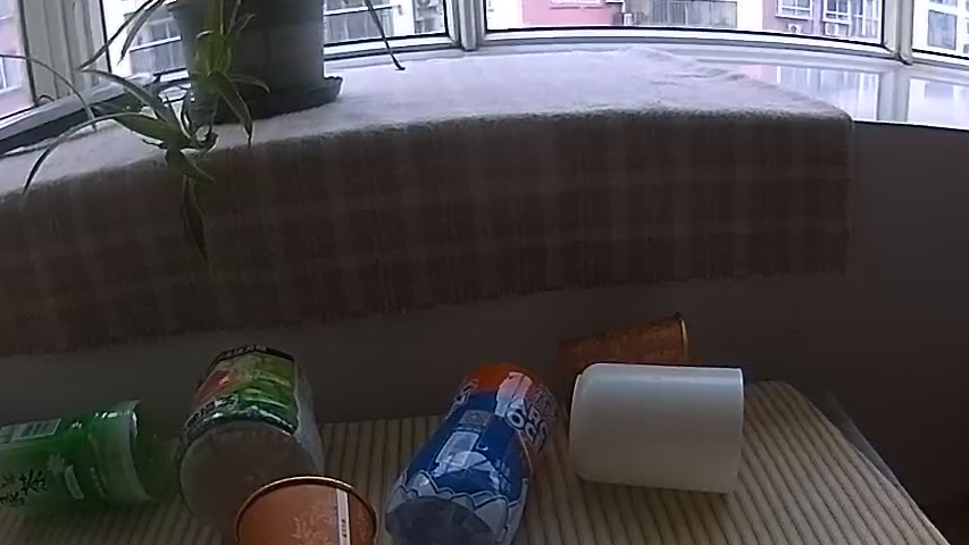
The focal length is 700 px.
**Question:** From the camera's view, to catch the orange paper cup located at (300,530) before it topples sideways into the white cup located at (641,424), put the support on its left or right side?
**Answer:** Right.

**Question:** Would moving the orange paper cup located at (300,530) rightward in the camera view bring it horizontally closer to the white cup located at (641,424)?
**Answer:** Yes.

**Question:** In top-left-origin pixel coordinates, is the y of the white cup located at (641,424) minus the y of the orange paper cup located at (300,530) negative or positive?
**Answer:** Negative.

